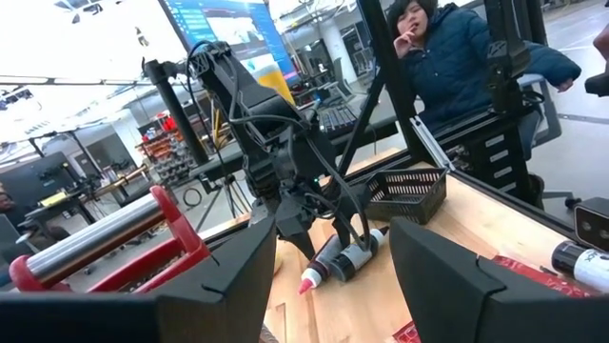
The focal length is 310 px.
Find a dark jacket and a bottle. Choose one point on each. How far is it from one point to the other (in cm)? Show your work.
Dark jacket: pixel (447, 70), depth ≈ 135.7 cm
Bottle: pixel (354, 257), depth ≈ 45.0 cm
Difference in the image plane ≈ 80.4 cm
Depth difference = 135.7 - 45.0 = 90.7 cm
Distance = √(difference in the image plane² + depth difference²) = √(80.4² + 90.7²) = 121.2 cm
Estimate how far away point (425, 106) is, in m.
1.51
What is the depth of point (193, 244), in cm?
24.3
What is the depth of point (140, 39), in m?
4.14
